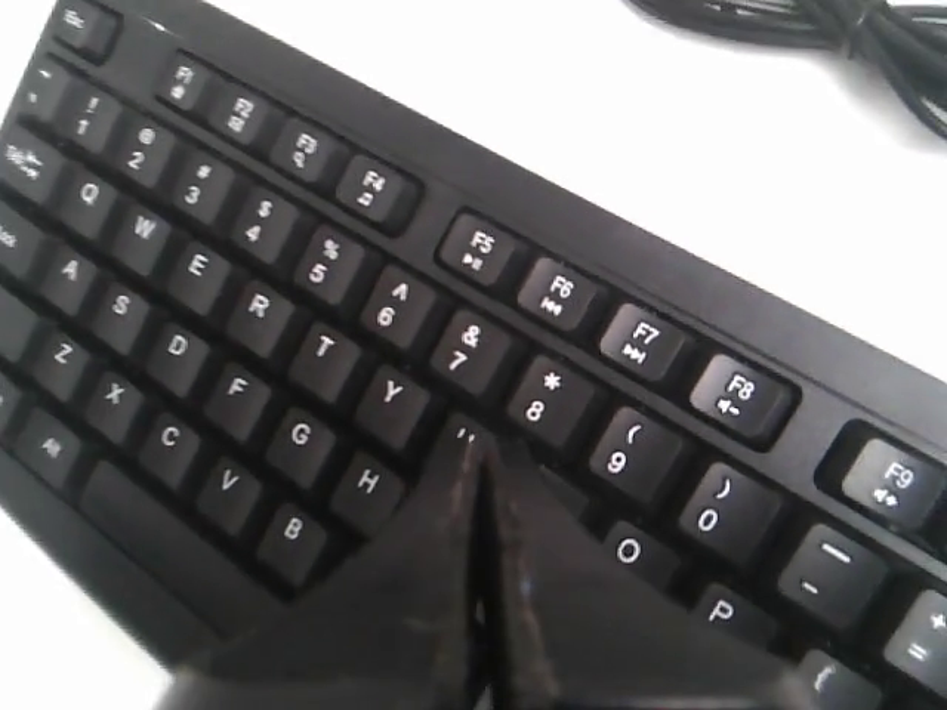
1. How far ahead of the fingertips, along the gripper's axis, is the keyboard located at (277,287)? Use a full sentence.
Ignoring sideways offset, the keyboard located at (277,287) is ahead of the fingertips along the gripper's axis by 6.1 centimetres.
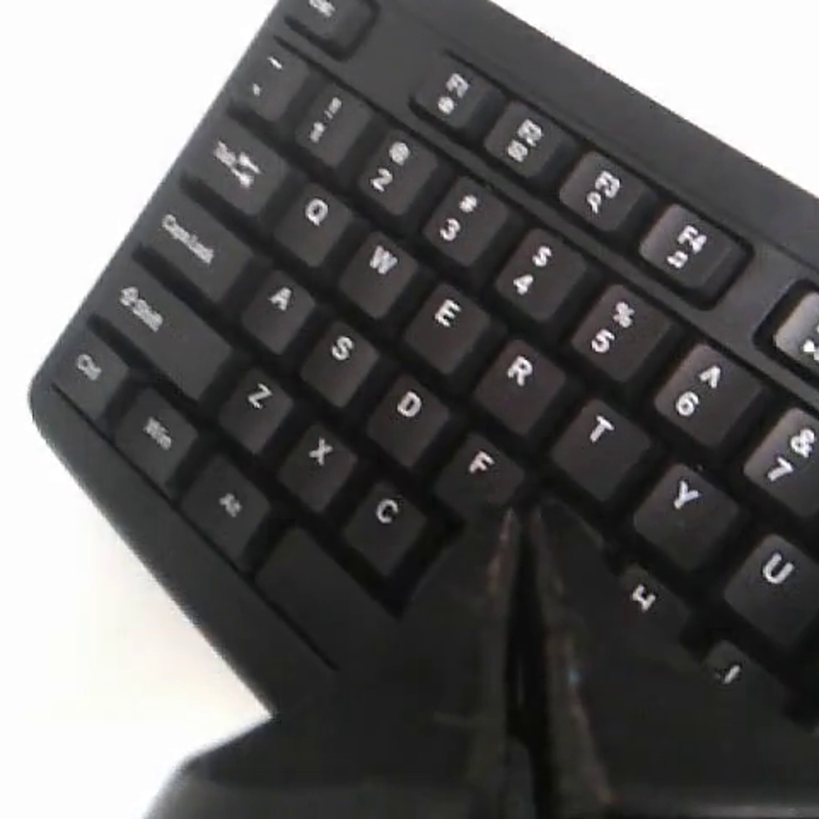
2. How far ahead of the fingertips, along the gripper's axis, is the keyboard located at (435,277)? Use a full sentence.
Ignoring sideways offset, the keyboard located at (435,277) is ahead of the fingertips along the gripper's axis by 6.5 centimetres.
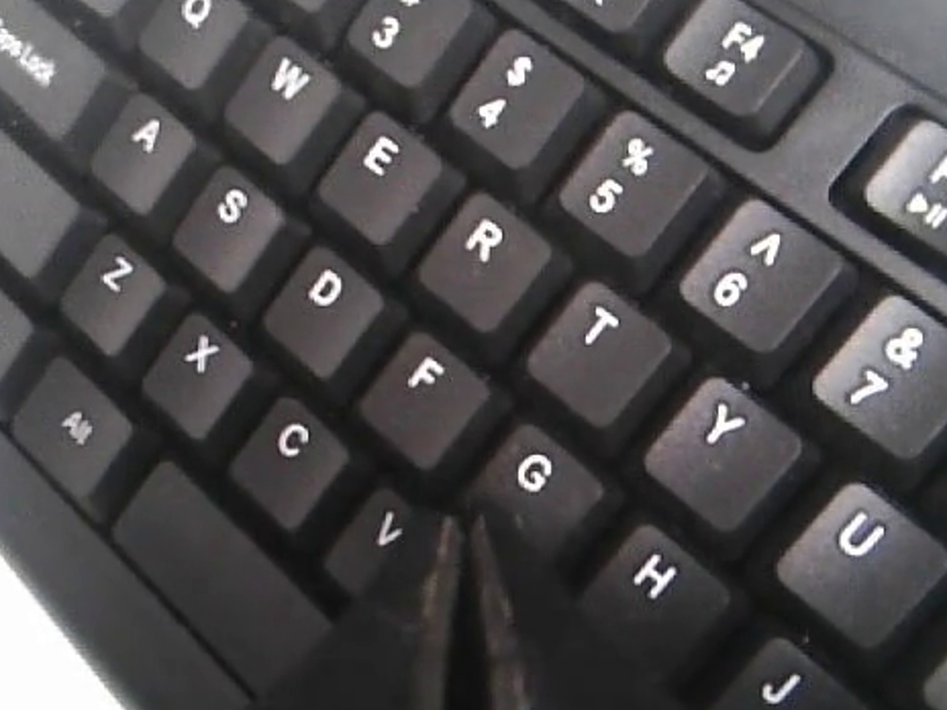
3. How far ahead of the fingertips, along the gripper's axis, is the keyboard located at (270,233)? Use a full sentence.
Ignoring sideways offset, the keyboard located at (270,233) is ahead of the fingertips along the gripper's axis by 3.9 centimetres.
